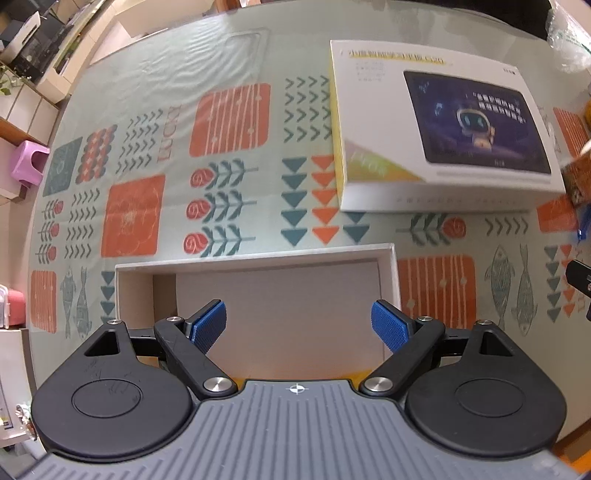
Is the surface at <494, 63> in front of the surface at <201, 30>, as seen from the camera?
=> yes
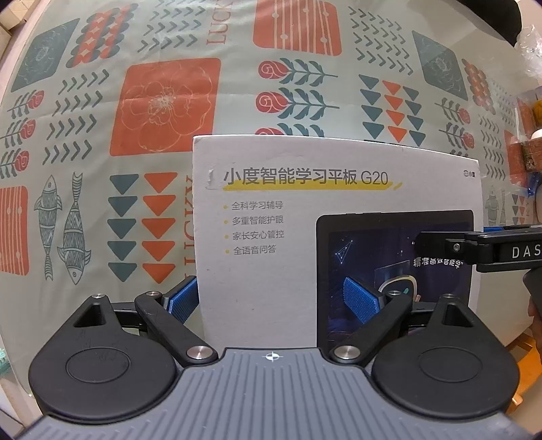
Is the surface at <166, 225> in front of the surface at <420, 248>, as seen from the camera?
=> no
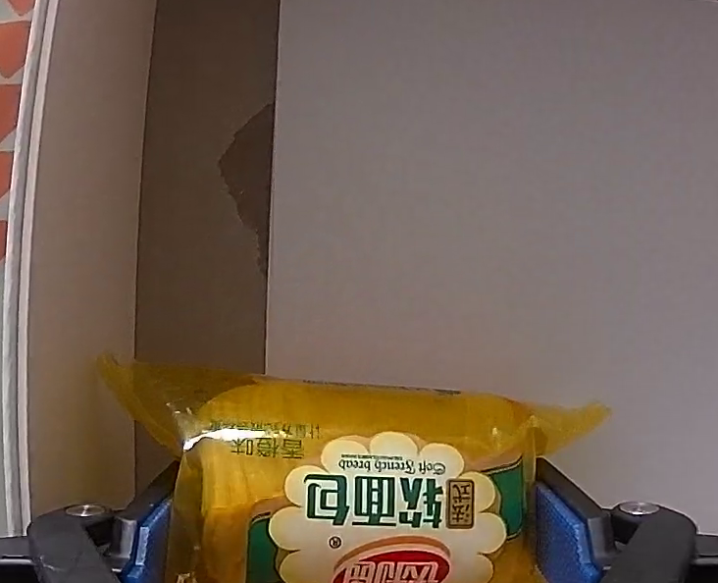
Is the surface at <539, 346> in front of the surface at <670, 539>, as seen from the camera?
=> no
